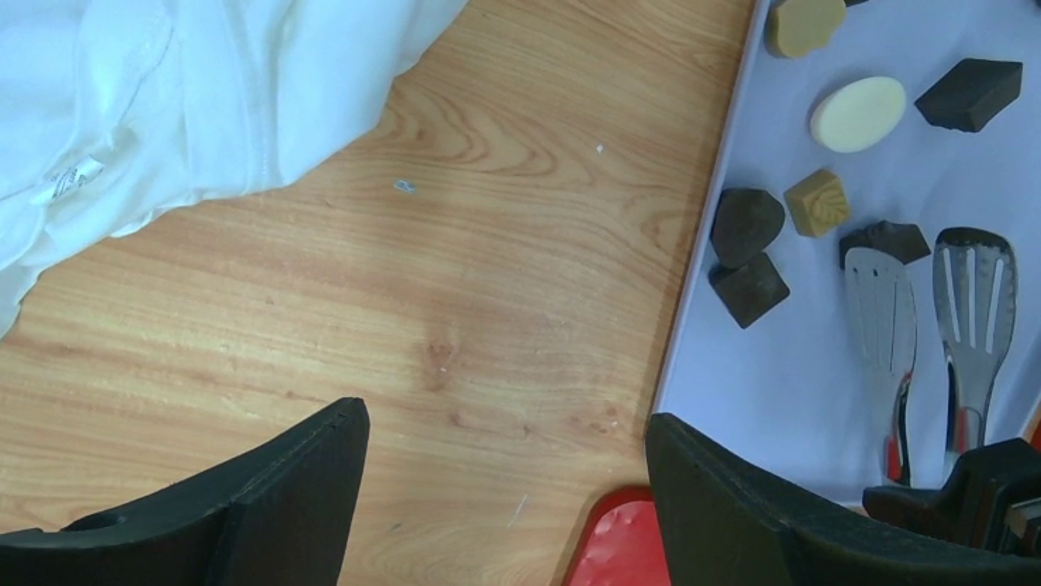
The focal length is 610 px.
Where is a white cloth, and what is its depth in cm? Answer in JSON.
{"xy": [100, 111], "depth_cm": 17.7}
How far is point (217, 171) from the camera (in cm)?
18.9
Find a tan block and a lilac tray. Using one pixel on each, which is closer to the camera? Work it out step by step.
Tan block: pixel (819, 204), depth: about 26.2 cm
Lilac tray: pixel (759, 383), depth: about 31.1 cm
Depths: 26.2 < 31.1
Answer: tan block
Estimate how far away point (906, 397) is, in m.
0.321
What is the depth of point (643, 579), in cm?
34.7
